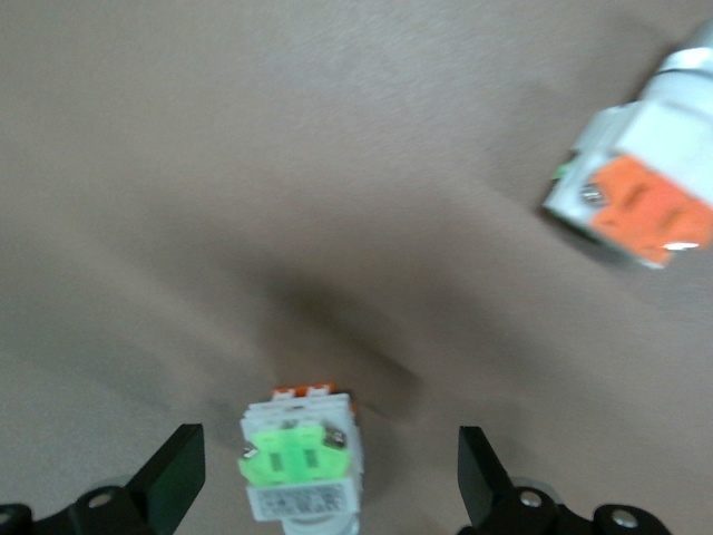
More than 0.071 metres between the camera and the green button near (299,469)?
Yes.
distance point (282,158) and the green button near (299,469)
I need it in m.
0.104 metres.
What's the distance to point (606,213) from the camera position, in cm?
11.8 centimetres.
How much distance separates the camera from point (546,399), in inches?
6.3 inches.
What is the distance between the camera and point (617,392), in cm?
15.8 centimetres.
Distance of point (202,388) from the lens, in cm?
16.8 centimetres.
